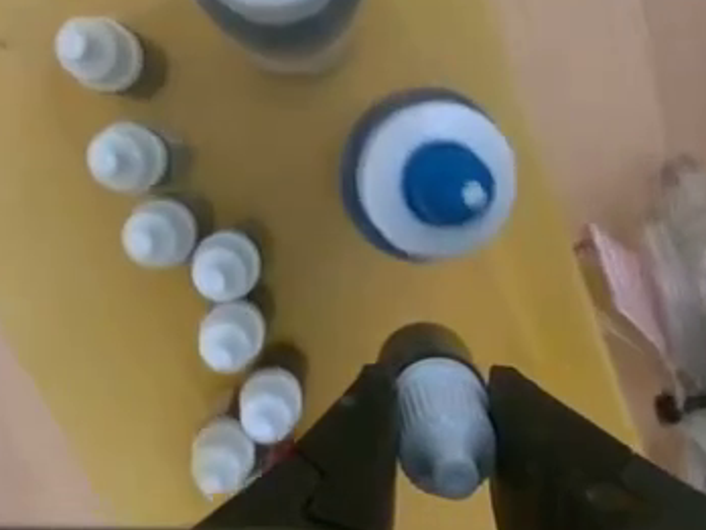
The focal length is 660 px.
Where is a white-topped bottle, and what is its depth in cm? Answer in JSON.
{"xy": [228, 258], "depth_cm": 17.7}
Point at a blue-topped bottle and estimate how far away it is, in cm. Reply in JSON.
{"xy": [427, 177], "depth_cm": 11.1}
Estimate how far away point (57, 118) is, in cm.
20.3
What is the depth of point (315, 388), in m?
0.23
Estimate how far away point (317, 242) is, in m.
0.22
